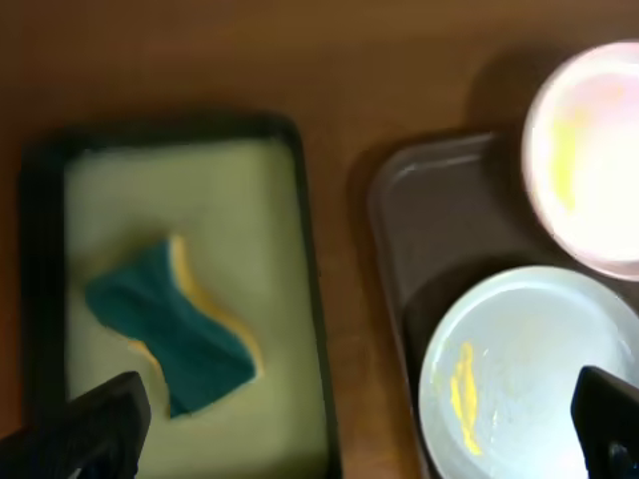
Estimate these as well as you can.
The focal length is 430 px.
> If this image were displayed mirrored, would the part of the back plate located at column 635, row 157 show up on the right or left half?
Left
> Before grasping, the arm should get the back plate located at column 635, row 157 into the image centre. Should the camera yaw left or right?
Right
